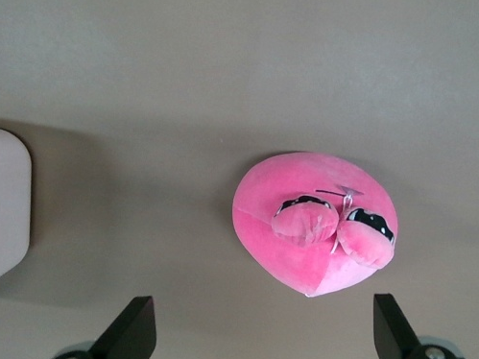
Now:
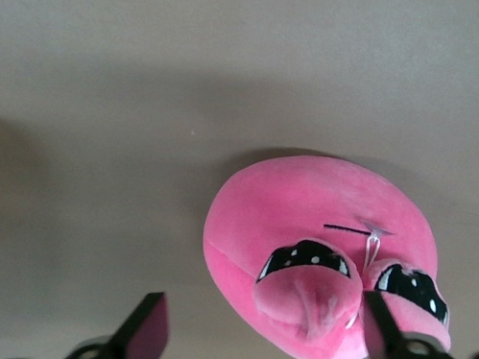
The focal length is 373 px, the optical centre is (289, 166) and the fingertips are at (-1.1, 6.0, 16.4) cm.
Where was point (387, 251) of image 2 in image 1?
[356, 203]
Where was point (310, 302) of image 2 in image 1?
[306, 220]
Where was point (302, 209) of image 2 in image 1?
[301, 181]
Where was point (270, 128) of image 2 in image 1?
[277, 136]
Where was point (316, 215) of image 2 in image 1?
[310, 184]
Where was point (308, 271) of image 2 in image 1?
[305, 205]
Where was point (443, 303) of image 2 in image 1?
[391, 232]
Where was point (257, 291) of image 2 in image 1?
[275, 220]
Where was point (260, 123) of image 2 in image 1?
[270, 133]
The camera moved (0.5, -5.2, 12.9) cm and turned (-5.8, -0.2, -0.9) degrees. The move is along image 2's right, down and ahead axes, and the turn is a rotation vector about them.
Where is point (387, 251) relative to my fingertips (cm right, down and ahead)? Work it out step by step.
Same point in image 1: (356, 203)
Lens distortion: small
Corrected for the turn = (356, 203) rotated by (5.8, 0.2, 0.9) degrees = (357, 166)
Shift in y = 166 - 251 = -85 px
Pixels from centre = 166 - 166 = 0 px
Depth = (focal length * move down - pixels from centre * move ahead) / shift = (373 * (-5.2) - 0 * 12.9) / (-85) = (-1939.6 - 0) / (-85) = -1939.6 / (-85) = 22.8 cm
Right of the camera = (x - centre x) * depth / focal length = (387 - 289) * 22.8 / 373 = 6.0 cm
Down from the camera = (y - centre y) * depth / focal length = (251 - 166) * 22.8 / 373 = 5.2 cm
From the fingertips = (right, down, depth) - fingertips = (6.0, 5.2, 22.8) - (-1.1, 6.0, 16.4) = (7.1, -0.8, 6.4) cm
Between the fingers? no
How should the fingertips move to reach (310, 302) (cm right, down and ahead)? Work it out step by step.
Same point in image 1: (306, 220)
Lens distortion: small
Corrected for the turn = (306, 220) rotated by (5.8, 0.2, 0.9) degrees = (307, 182)
Shift in y = 182 - 302 = -120 px
Pixels from centre = 182 - 166 = 16 px
Depth = (focal length * move down - pixels from centre * move ahead) / shift = (373 * (-5.2) - 16 * 12.9) / (-120) = (-1939.6 - 206.4) / (-120) = -2146 / (-120) = 17.9 cm
Right of the camera = (x - centre x) * depth / focal length = (310 - 289) * 17.9 / 373 = 1.0 cm
Down from the camera = (y - centre y) * depth / focal length = (302 - 166) * 17.9 / 373 = 6.5 cm
From the fingertips = (right, down, depth) - fingertips = (1.0, 6.5, 17.9) - (-1.1, 6.0, 16.4) = (2.1, 0.5, 1.5) cm
Between the fingers? maybe
